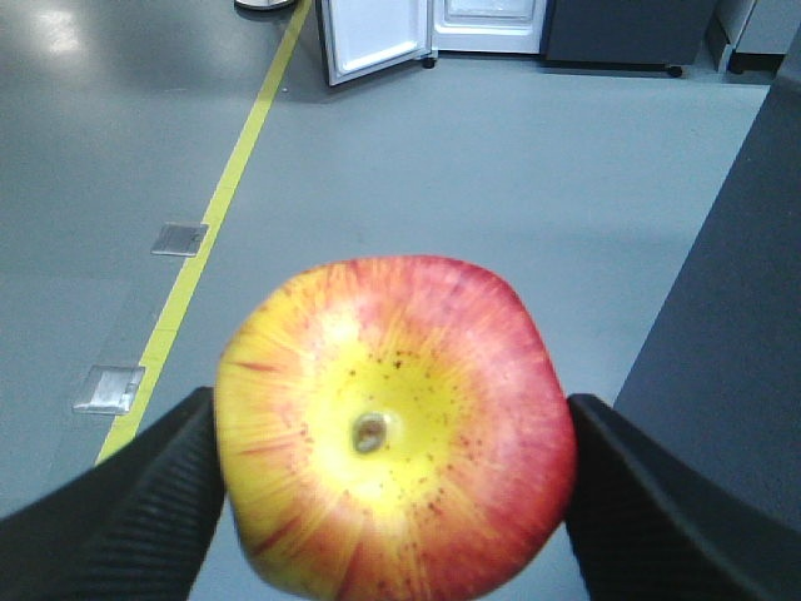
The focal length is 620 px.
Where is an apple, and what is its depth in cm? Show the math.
Location: (396, 438)
Edge pixels: (217, 428), (572, 428)
Apparent size = 572 − 217 = 355 px
True size ≈ 6.0 cm
Depth = focal length × true size ÷ apparent size = 620 × 6.0 ÷ 355 = 10.5 cm
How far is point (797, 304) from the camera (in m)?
0.62
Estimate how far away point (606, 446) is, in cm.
9.7
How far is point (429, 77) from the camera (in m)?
2.08
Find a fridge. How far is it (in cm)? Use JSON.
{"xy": [368, 36], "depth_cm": 192.8}
